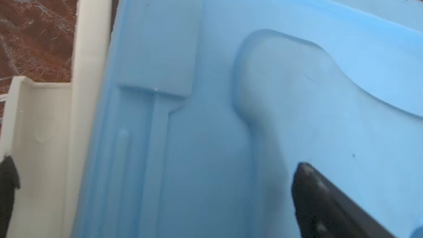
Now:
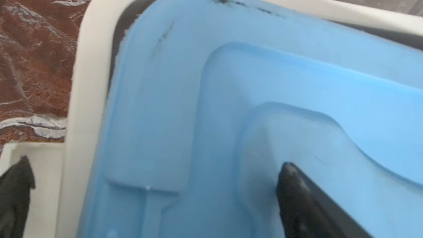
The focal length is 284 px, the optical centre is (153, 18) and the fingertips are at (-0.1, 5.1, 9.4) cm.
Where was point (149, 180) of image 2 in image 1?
[157, 83]
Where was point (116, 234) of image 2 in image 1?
[127, 131]
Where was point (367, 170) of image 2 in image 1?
[351, 91]
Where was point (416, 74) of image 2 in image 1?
[394, 10]
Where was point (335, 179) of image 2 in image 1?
[323, 96]
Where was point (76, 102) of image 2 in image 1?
[82, 30]
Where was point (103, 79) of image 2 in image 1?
[106, 12]
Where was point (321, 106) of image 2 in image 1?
[309, 35]
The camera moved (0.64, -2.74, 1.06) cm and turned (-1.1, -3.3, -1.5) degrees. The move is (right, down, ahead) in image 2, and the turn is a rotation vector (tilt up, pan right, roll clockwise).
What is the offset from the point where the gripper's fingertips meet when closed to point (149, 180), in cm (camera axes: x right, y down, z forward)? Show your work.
Same point in image 1: (157, 83)
Lens distortion: small
Corrected for the turn = (157, 83) rotated by (1.1, 3.3, 1.5) degrees = (172, 78)
Parallax in y = 78 − 180 = -102 px
Pixels from centre = 78 − 18 = 60 px
Depth = (focal length × move down − pixels from centre × move ahead) / parallax = (284 × (-2.74) − 60 × 1.06) / (-102) = (-778.16 − 63.6) / (-102) = -841.76 / (-102) = 8.3 cm
Right of the camera ≈ -0.1 cm
Down from the camera ≈ 4.4 cm
Offset = (right, down, depth) − fingertips = (-0.1, 4.4, 8.3) − (-0.1, 5.1, 9.4) = (0.0, -0.7, -1.1) cm
Would the fingertips close on that exact spot? maybe
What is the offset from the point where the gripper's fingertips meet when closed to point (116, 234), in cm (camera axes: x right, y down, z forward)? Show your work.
Same point in image 1: (127, 131)
Lens distortion: small
Corrected for the turn = (127, 131) rotated by (1.1, 3.3, 1.5) degrees = (141, 124)
Parallax in y = 124 − 234 = -110 px
Pixels from centre = 124 − 18 = 106 px
Depth = (focal length × move down − pixels from centre × move ahead) / parallax = (284 × (-2.74) − 106 × 1.06) / (-110) = (-778.16 − 112.36) / (-110) = -890.52 / (-110) = 8.1 cm
Right of the camera ≈ -1.0 cm
Down from the camera ≈ 5.8 cm
Offset = (right, down, depth) − fingertips = (-1.0, 5.8, 8.1) − (-0.1, 5.1, 9.4) = (-0.9, 0.7, -1.3) cm
Would the fingertips close on that exact spot? yes
